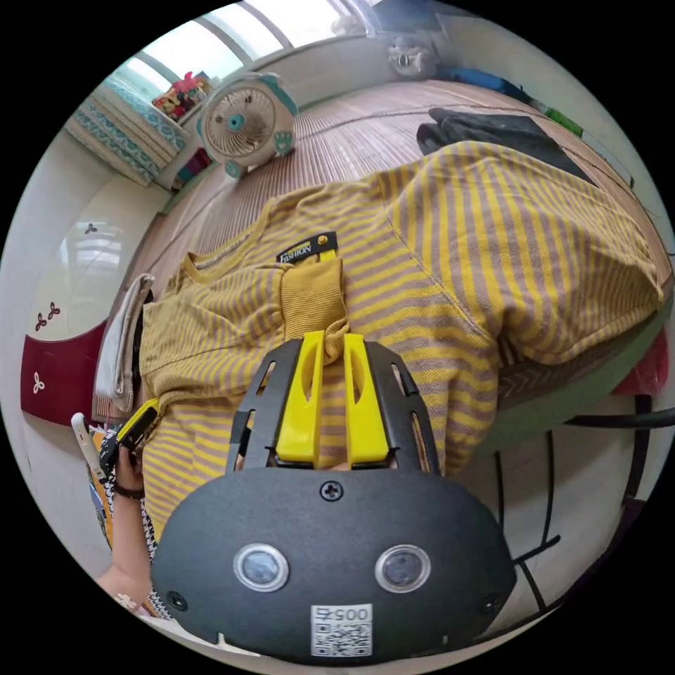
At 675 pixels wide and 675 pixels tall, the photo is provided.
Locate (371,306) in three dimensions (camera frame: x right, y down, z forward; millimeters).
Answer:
(30, -32, 184)

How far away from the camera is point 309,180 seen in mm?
314

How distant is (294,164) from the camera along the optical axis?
369 millimetres

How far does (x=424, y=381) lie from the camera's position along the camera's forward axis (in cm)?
14.2

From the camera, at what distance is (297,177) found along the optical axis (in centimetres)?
33.7

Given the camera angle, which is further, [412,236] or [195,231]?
[195,231]

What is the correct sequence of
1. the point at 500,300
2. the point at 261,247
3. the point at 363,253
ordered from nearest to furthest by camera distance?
the point at 500,300
the point at 363,253
the point at 261,247

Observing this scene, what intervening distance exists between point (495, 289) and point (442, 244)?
0.233 feet

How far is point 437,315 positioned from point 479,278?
0.144 ft

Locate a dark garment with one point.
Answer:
(492,130)

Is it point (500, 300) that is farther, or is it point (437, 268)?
point (437, 268)

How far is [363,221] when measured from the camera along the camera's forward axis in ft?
0.73

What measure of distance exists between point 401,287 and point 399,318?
1.17 inches

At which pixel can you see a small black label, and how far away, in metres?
[307, 247], 0.245 metres

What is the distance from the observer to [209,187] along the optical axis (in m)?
0.65

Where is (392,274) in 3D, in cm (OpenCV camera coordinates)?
(5.0, -6.3, 18.0)

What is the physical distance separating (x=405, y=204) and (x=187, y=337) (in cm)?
39.6

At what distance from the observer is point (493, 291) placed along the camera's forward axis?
110 mm

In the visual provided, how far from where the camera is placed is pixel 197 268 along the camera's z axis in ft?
1.19
